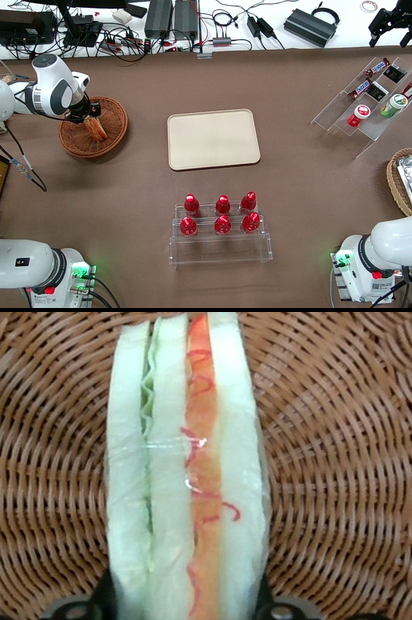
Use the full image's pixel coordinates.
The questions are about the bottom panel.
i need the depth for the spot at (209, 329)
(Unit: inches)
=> 6.4 inches.
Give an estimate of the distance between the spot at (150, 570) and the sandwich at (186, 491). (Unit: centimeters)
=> 2.5 centimeters.
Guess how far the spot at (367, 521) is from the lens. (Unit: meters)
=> 0.223 meters.
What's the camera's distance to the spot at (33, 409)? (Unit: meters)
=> 0.219 meters.
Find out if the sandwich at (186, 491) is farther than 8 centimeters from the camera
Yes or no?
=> Yes.
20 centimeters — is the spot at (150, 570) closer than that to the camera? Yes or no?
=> Yes.
